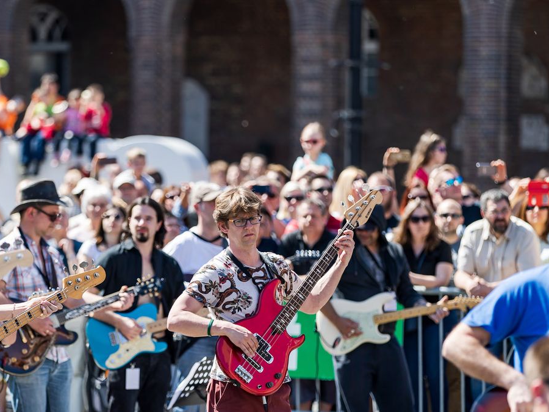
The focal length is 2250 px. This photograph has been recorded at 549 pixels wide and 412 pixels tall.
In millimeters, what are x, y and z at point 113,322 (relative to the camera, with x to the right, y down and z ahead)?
(-992, 719, 13863)

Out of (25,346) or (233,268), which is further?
(25,346)

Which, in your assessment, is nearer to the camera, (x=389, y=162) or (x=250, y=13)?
(x=389, y=162)

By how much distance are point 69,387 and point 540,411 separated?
645 centimetres

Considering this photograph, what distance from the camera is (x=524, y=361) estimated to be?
7.68 m

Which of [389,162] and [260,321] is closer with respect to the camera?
[260,321]

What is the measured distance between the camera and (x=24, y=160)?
32.5 metres

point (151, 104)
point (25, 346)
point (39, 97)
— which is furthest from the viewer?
point (151, 104)

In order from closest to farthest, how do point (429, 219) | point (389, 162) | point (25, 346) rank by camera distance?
point (25, 346) → point (429, 219) → point (389, 162)

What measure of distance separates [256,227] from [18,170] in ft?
74.8

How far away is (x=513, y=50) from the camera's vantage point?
36.2 m

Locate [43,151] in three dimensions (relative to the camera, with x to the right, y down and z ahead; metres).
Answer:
(-3.34, -0.79, 32.40)

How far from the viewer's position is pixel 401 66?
4547 cm

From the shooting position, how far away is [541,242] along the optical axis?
55.9 ft

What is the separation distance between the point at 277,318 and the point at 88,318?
4.42 meters

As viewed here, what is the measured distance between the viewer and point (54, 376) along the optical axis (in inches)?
515

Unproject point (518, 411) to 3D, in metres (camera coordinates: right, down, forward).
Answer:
(0.80, 0.67, 7.37)

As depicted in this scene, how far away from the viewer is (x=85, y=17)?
49.5 m

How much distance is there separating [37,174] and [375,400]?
19.5 metres

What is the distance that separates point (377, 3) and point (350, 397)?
1271 inches

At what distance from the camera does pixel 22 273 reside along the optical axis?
1309 cm

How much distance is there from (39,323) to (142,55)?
27626mm

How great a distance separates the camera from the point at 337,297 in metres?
14.5
